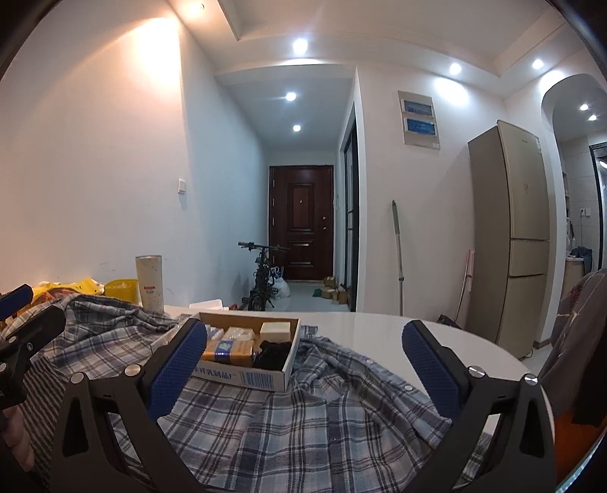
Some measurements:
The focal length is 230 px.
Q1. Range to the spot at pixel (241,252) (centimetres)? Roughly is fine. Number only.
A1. 280

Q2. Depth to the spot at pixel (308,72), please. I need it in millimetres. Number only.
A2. 1624

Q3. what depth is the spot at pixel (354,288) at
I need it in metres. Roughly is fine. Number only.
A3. 2.69

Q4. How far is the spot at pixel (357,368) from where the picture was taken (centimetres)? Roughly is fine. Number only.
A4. 31

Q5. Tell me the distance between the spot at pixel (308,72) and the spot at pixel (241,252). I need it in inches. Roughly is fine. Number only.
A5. 84

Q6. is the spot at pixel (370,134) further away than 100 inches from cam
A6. no

